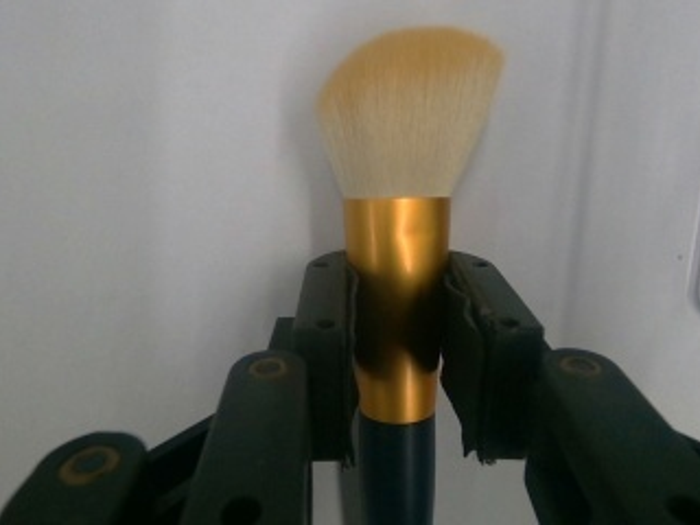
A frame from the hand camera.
[INFO] the makeup brush at x=397, y=285 depth: 8.3 centimetres
[INFO] pixel x=523, y=121 z distance from camera: 11.3 centimetres
[INFO] pixel x=55, y=154 depth value: 9.7 centimetres
[INFO] pixel x=421, y=313 camera distance: 8.4 centimetres
